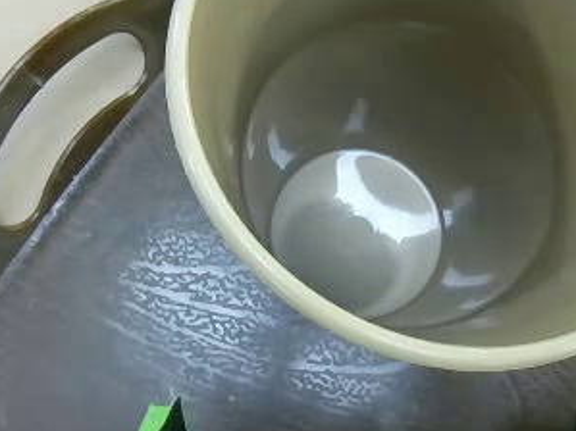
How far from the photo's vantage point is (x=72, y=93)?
26.5 cm

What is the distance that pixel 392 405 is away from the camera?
0.24m

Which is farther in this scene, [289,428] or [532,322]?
[289,428]

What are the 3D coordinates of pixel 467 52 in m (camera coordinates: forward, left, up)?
(0.168, -0.044, 0.041)

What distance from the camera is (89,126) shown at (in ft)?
0.85

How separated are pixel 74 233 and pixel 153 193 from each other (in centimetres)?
3.3

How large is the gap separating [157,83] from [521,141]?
14.6 cm

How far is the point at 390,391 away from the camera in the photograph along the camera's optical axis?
0.801 feet

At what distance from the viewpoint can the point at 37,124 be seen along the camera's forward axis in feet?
0.86

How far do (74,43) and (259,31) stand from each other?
0.12 m

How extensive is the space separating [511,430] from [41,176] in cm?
20.2

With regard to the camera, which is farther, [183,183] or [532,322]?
[183,183]

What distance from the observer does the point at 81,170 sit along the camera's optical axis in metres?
0.26

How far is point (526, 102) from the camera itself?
16.3 cm

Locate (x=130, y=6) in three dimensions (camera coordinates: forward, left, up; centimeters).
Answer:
(24.3, 5.8, 7.5)

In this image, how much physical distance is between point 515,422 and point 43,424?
0.572ft

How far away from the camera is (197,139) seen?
0.09 metres

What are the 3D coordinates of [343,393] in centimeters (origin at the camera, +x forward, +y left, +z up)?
(24.4, -1.9, -6.3)

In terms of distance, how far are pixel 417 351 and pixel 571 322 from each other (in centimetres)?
2.7

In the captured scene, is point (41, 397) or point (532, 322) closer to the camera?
point (532, 322)

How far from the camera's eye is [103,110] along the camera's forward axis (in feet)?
0.85
